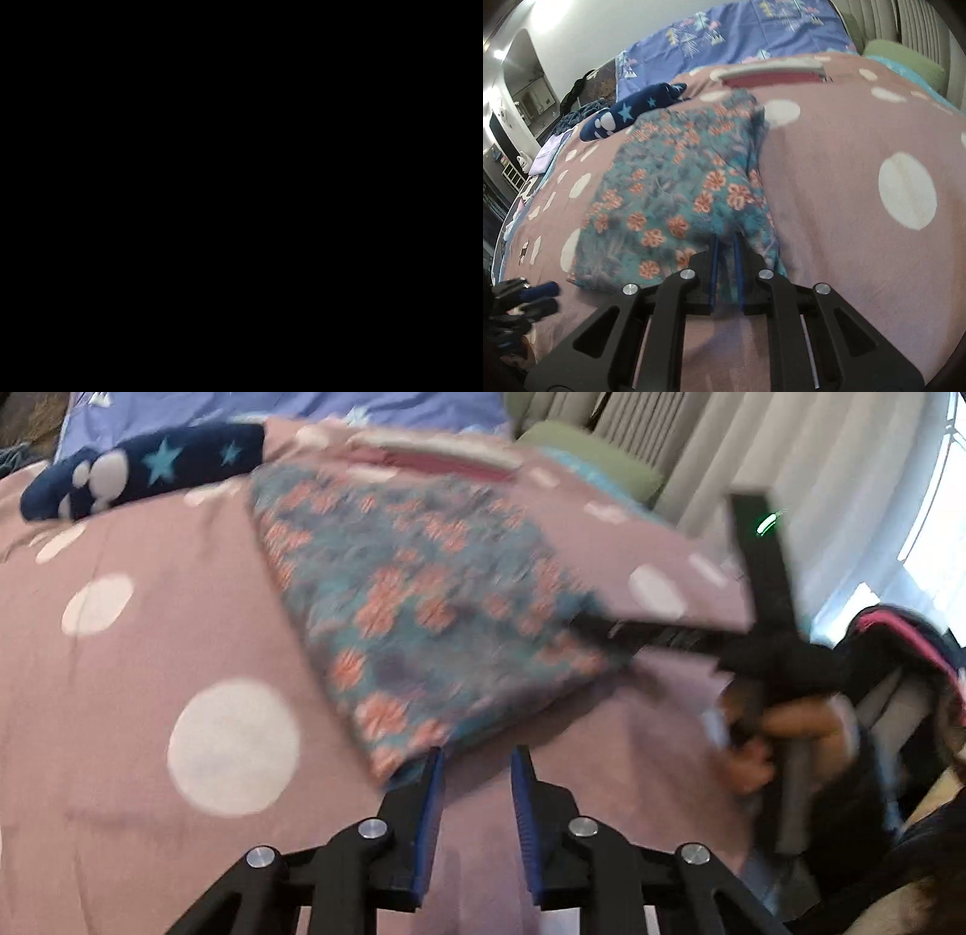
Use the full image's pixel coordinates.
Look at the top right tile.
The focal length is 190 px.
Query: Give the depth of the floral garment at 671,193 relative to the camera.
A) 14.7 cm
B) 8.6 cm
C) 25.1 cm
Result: A) 14.7 cm
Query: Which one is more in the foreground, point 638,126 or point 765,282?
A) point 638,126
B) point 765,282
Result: B) point 765,282
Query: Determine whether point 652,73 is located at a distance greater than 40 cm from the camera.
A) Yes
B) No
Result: A) Yes
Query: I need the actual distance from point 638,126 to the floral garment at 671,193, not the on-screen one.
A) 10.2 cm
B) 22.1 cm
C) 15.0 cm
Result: B) 22.1 cm
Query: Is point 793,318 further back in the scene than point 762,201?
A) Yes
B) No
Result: B) No
